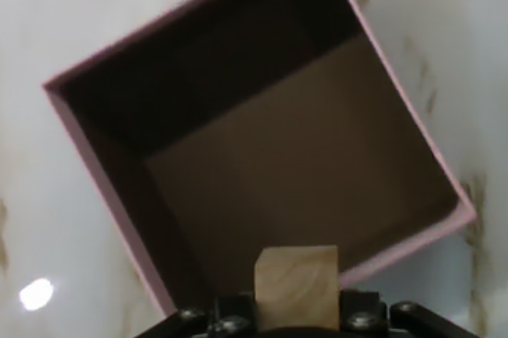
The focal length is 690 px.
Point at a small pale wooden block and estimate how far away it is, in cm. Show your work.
Location: (295, 285)
Edge pixels: (254, 289), (339, 287)
Size in the image = sqrt((339 - 254)^2 + (289 - 287)^2) = 85 px
True size ≈ 1.8 cm
Distance = focal length * true size / size in the image = 690 * 1.8 / 85 = 14.6 cm
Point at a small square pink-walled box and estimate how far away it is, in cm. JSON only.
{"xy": [98, 172], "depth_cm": 31.7}
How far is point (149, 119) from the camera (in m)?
0.375
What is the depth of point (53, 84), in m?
0.316
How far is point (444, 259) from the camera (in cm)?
36.3
